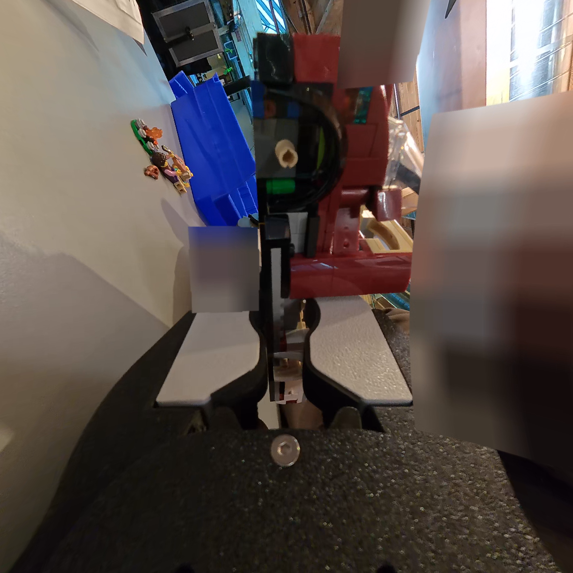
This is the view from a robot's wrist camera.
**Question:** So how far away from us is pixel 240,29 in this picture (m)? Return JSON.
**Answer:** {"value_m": 4.641}

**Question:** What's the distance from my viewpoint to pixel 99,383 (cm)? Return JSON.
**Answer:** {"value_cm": 9.5}

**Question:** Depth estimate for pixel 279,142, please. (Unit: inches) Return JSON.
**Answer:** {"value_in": 2.9}

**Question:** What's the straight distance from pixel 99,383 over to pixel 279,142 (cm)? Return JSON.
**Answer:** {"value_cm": 11.1}

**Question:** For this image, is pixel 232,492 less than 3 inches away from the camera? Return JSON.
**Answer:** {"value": true}

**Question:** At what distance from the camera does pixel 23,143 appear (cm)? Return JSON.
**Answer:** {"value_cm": 10.3}

